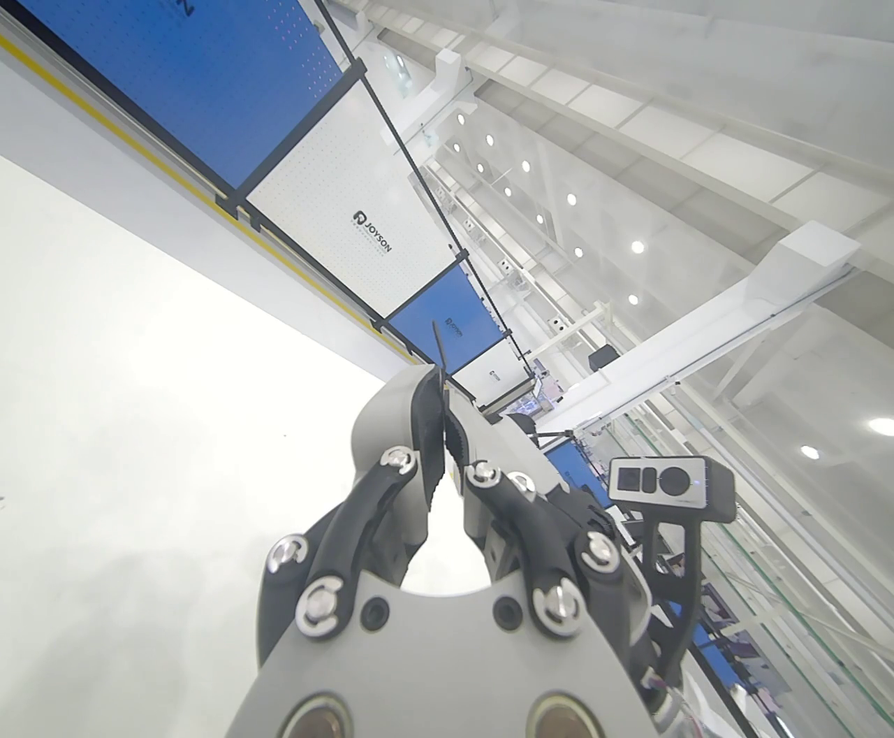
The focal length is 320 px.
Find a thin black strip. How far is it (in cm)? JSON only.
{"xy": [358, 68], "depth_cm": 150.0}
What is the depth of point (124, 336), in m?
0.267
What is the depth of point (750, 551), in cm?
405.0
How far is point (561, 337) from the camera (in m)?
4.983
